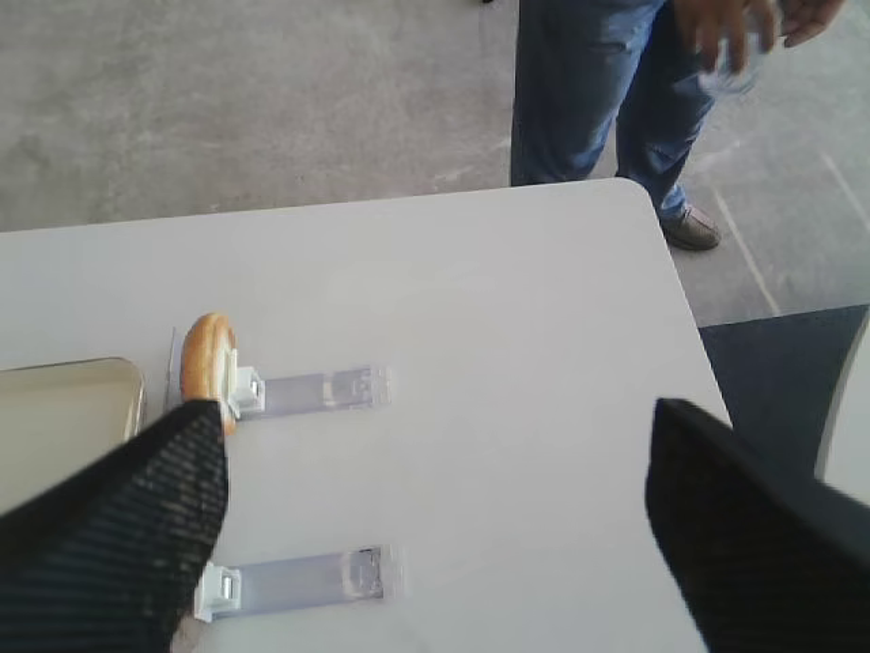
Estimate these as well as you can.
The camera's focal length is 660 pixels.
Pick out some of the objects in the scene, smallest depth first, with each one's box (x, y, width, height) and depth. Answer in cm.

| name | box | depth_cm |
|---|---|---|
| bread roll | [181, 313, 56, 122] | 47.8 |
| clear plastic tube | [215, 546, 191, 73] | 48.6 |
| beige tray | [0, 358, 144, 155] | 55.0 |

